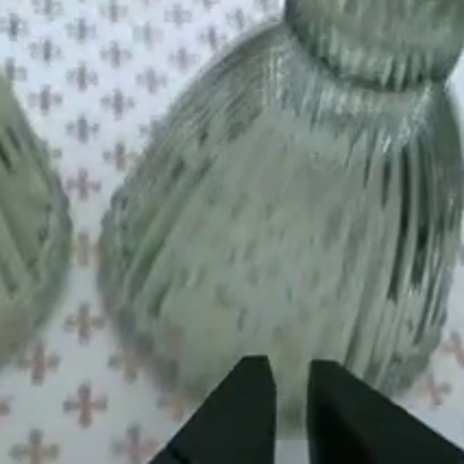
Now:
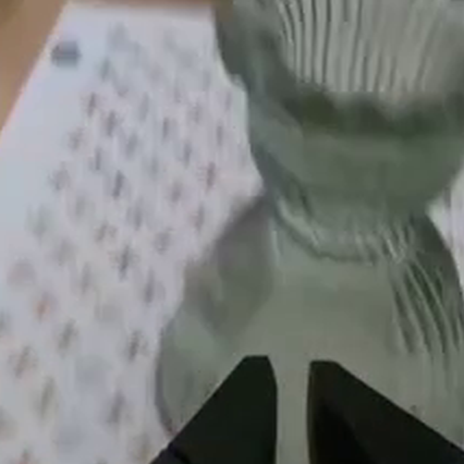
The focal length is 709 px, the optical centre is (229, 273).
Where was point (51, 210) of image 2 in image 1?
out of view
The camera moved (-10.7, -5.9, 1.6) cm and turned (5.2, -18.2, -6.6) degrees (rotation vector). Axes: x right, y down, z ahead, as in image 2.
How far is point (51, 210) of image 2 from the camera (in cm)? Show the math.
Match in image 1: out of view, so can't triangulate
Estimated depth ≈ 18.6 cm
